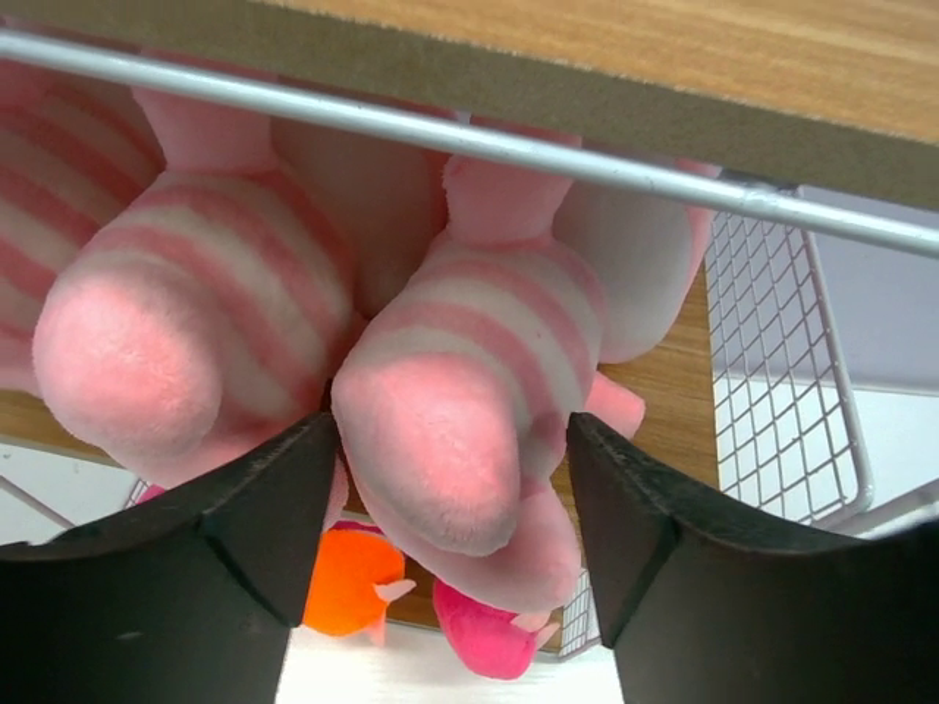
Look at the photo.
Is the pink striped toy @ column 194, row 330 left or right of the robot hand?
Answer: Left
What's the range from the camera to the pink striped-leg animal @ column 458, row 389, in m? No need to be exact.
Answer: 0.12 m
